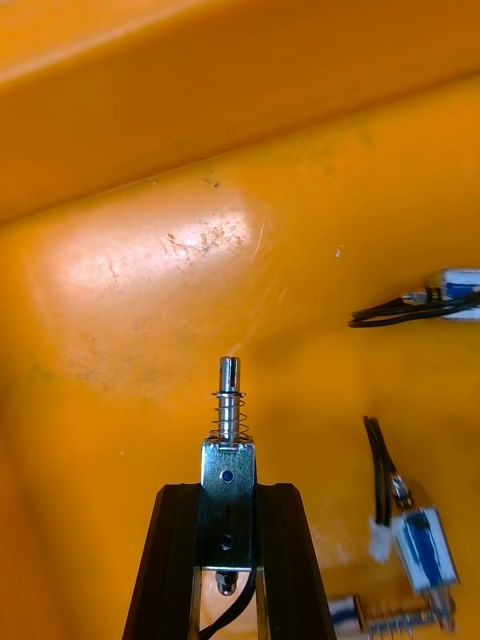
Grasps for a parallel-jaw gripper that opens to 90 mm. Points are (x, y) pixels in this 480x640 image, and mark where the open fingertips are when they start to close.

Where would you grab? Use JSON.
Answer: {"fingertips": [[345, 518], [463, 492]]}

